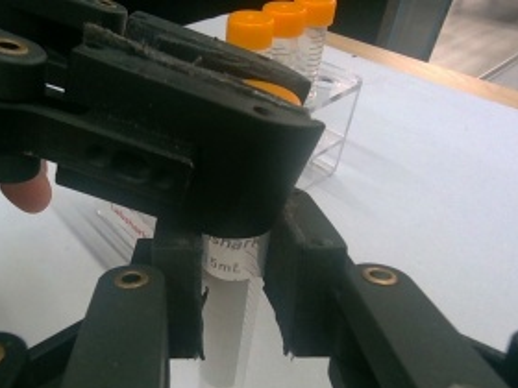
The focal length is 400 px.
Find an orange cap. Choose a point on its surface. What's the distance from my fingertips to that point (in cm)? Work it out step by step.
Where the fingertips would meet: pixel (235, 245), depth ≈ 11.2 cm
Orange cap: pixel (250, 23), depth ≈ 17.0 cm
Ahead = object depth - fingertip depth = 17.0 - 11.2 = 5.8 cm
Right of the fingertips ≈ 1.1 cm
Down from the fingertips ≈ -9.1 cm
Distance = √(ahead² + right² + down²) = √(5.8² + 1.1² + (-9.1)²) = 10.8 cm
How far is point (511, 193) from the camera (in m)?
0.282
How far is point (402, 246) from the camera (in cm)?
24.4
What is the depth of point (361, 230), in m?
0.254
